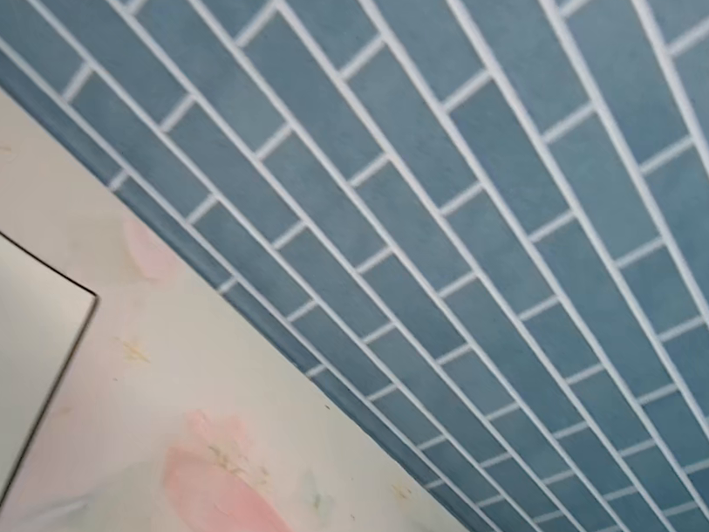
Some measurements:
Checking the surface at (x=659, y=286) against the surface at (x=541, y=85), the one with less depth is the surface at (x=541, y=85).
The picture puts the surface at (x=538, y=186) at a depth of forty-nine centimetres.
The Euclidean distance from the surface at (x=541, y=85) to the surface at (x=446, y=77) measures six centimetres.
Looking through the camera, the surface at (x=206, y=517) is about thirty-five centimetres away.
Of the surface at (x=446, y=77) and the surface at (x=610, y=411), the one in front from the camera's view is the surface at (x=446, y=77).
